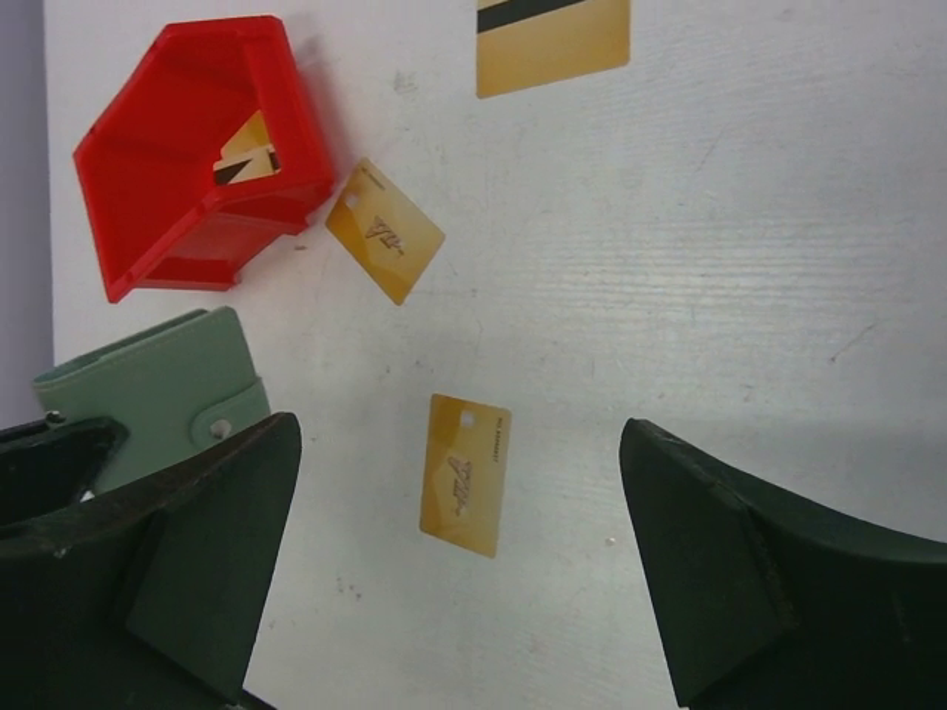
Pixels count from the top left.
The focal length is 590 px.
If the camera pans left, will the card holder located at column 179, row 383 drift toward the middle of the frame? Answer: yes
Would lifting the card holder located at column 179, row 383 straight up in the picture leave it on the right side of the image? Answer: no
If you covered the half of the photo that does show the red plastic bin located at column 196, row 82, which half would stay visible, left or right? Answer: right
